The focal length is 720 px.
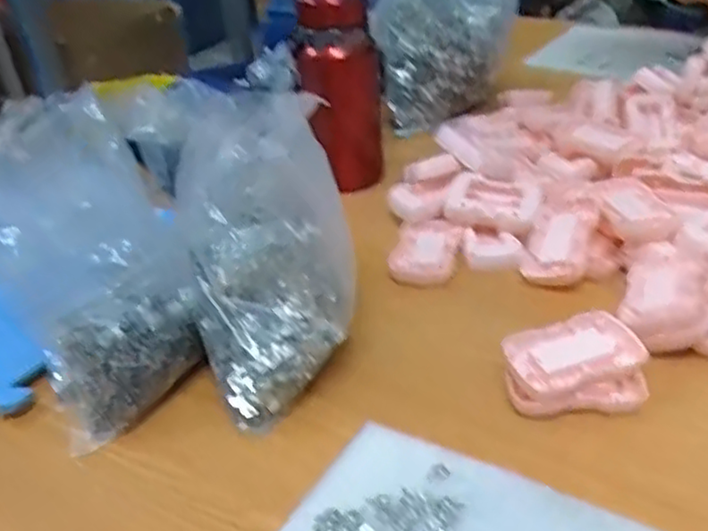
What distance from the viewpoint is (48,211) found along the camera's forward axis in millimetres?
610

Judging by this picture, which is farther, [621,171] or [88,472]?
[621,171]

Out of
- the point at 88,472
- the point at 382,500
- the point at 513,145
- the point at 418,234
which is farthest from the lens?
the point at 513,145

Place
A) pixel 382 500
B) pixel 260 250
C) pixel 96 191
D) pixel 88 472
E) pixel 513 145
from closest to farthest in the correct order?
pixel 382 500 < pixel 88 472 < pixel 260 250 < pixel 96 191 < pixel 513 145

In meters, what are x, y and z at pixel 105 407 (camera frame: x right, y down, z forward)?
(-0.172, 0.098, 0.496)

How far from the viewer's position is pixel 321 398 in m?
0.55

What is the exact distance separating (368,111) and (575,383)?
42.7 centimetres

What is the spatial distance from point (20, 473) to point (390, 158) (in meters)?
0.59

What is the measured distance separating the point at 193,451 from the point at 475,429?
22.4cm

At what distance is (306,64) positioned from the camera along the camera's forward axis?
2.490 feet

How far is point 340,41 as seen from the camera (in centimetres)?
74.0

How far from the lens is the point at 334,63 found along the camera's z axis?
74.5cm

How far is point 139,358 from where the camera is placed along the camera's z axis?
502mm

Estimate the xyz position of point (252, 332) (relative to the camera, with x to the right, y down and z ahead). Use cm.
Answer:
(-7.1, 4.8, 50.5)

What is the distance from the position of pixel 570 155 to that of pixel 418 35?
0.26 metres

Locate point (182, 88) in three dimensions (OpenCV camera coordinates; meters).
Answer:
(-0.217, -0.224, 0.909)

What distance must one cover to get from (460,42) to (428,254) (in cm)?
39.0

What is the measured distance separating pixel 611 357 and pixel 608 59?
30.31 inches

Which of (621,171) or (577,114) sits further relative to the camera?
(577,114)

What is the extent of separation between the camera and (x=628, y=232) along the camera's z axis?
60.4cm

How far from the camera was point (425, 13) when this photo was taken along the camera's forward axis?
894mm

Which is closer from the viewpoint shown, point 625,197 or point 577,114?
point 625,197

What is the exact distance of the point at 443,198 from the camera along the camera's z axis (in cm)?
69.8
